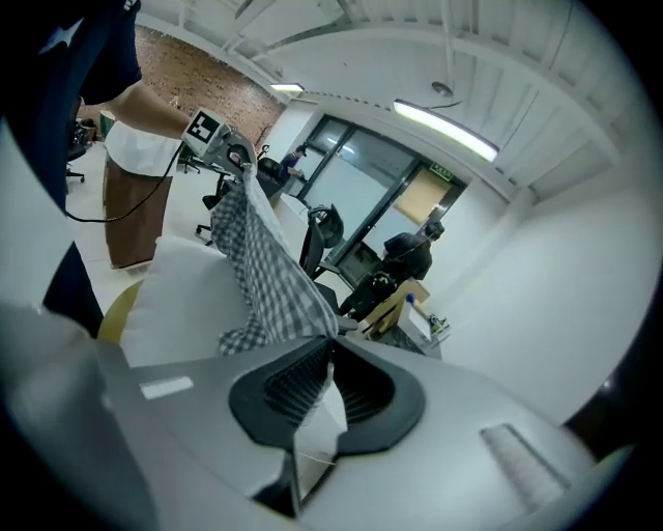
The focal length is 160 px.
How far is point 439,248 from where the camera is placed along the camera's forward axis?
6.132ft

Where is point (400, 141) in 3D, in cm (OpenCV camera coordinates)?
(120.8, -206.7, 225.2)

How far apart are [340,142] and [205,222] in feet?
9.760

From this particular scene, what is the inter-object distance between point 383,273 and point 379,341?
68.7cm

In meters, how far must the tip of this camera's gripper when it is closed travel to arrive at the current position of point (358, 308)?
1.549

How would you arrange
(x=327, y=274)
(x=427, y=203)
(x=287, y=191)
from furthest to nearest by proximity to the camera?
(x=287, y=191), (x=327, y=274), (x=427, y=203)

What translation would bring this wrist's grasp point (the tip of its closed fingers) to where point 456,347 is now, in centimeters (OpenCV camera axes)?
(93.0, 60.4, 78.3)

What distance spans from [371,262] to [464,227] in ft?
5.347

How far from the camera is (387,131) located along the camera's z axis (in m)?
2.239

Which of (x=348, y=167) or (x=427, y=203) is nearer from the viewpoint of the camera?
(x=427, y=203)

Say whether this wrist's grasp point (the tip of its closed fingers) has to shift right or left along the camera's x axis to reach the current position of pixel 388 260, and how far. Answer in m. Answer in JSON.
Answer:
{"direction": "right", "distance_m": 0.583}

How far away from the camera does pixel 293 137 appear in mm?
3119

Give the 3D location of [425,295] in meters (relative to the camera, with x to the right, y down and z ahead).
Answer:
(1.241, 0.475, 1.878)

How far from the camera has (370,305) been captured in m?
1.531

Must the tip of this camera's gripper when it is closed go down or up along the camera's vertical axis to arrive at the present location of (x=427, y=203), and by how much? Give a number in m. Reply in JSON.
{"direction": "up", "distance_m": 0.944}

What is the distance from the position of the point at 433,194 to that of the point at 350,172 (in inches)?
62.70

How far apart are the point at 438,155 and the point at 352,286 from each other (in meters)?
2.686

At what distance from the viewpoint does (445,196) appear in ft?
6.739

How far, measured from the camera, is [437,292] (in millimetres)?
1824

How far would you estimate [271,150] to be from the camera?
3471 mm

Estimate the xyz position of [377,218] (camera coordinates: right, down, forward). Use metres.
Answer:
(0.811, -0.722, 2.665)

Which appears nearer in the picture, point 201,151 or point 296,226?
point 201,151

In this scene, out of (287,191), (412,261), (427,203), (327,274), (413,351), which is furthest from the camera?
(287,191)

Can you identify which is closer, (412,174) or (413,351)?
(413,351)

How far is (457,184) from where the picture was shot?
192.5 centimetres

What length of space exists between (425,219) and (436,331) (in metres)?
1.727

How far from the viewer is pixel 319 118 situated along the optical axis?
3037 millimetres
